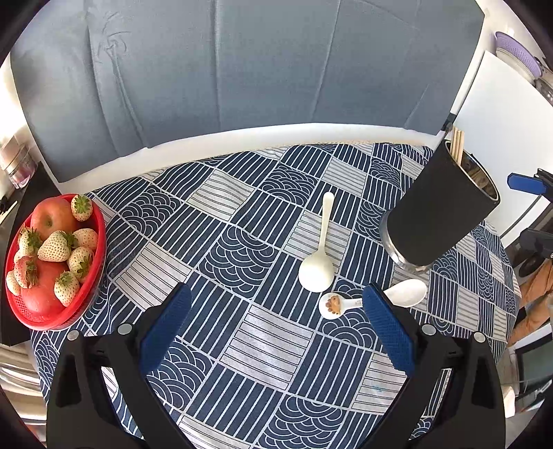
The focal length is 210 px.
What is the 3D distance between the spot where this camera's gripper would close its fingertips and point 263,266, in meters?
0.112

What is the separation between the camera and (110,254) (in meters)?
0.210

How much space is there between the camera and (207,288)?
0.215 m

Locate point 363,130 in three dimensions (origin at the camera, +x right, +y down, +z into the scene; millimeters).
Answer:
(227, -244, 480)

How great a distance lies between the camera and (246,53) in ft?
0.841

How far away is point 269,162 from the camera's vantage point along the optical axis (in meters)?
0.347

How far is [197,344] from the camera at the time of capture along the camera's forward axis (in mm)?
180

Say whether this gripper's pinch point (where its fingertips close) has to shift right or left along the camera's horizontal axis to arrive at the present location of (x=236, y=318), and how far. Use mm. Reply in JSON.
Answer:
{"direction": "left", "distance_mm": 40}

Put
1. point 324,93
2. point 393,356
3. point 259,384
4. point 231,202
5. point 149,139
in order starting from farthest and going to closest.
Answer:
point 324,93
point 149,139
point 231,202
point 259,384
point 393,356

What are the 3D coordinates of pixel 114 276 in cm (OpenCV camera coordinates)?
(-19.4, 6.3, 19.7)

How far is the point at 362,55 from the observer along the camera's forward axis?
30.0cm

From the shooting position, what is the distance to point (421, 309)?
226 mm

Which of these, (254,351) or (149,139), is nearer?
(254,351)

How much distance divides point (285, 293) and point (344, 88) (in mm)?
413

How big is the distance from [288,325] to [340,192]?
0.718 feet

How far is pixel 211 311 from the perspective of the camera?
0.664 feet

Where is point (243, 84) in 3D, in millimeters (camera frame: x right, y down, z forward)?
(-55, -240, 305)

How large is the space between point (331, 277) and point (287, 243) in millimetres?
68

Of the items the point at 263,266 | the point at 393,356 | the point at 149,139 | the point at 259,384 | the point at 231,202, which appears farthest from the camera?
the point at 149,139

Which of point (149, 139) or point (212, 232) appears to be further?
point (149, 139)

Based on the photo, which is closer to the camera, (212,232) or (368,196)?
(212,232)

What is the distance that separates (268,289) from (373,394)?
0.178 meters

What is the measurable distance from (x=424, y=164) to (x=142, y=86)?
2.070ft

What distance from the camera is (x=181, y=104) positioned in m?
0.294

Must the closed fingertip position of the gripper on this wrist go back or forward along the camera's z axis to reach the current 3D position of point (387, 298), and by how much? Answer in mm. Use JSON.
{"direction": "back", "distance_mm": 41}

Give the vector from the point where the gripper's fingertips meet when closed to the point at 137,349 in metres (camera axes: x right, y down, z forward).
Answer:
(-0.052, 0.012, -0.074)

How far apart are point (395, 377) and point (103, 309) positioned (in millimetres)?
354
